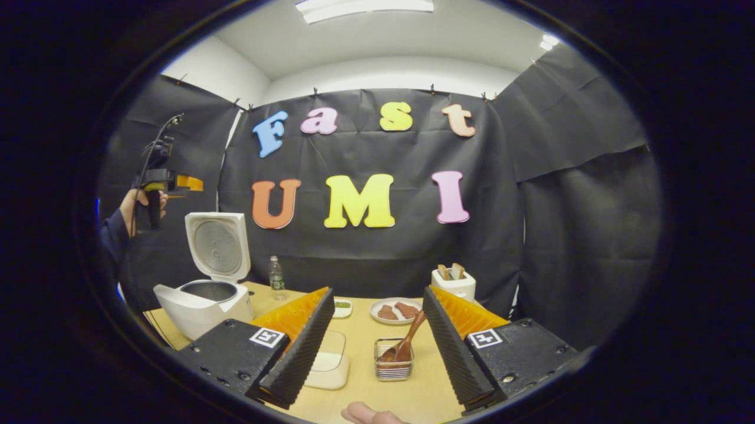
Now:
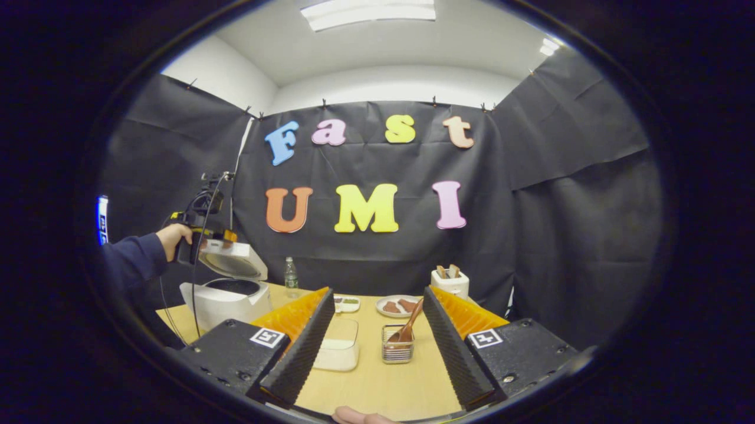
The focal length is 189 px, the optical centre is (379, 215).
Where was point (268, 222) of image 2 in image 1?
[254, 217]
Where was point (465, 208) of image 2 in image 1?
[467, 200]
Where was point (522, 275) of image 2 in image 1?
[528, 274]
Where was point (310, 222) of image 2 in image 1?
[298, 216]
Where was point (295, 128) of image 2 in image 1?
[284, 118]
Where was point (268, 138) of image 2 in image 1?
[255, 129]
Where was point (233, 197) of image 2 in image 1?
[220, 192]
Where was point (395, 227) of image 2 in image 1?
[391, 222]
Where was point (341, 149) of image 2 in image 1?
[332, 138]
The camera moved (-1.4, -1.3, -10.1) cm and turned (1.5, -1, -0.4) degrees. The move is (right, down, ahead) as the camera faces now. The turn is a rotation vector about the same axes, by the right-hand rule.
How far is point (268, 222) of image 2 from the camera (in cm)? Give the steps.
Match in image 1: (254, 217)
Lens distortion: too large to triangulate
Depth by eye: about 104.4 cm
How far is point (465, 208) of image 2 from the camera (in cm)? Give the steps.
Match in image 1: (467, 200)
Lens distortion: small
Without the rotation = (467, 200) rotated by (-1.5, 1, 0.4) degrees = (471, 205)
Disparity in x = 471 - 465 = 6 px, too small to triangulate
Depth by eye: about 101.3 cm
